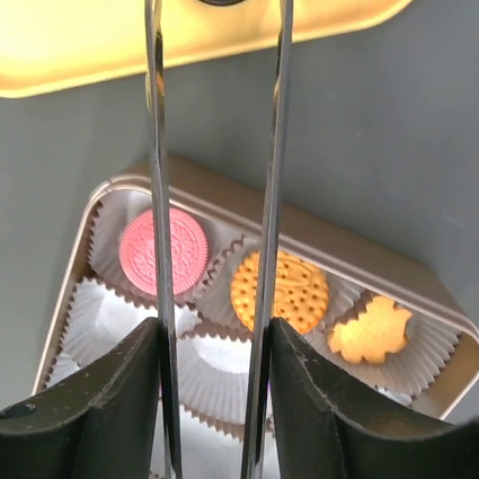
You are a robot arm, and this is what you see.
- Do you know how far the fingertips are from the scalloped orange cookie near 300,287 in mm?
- Straight-line range from the fingertips to the scalloped orange cookie near 300,287: 77 millimeters.
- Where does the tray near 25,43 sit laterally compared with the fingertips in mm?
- With respect to the gripper tips, the lateral displacement of the tray near 25,43 is 90 millimeters to the left.
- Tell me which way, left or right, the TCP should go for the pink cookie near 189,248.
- To line up with the pink cookie near 189,248, the gripper must shift left.
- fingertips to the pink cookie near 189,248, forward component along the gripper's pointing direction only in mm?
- Moving straight along its axis, the tool tip reaches the level of the pink cookie near 189,248 after 68 millimeters.
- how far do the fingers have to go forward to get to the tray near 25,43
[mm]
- In the pointing direction, the distance still to close between the jaws and the tray near 25,43 is 130 millimeters.
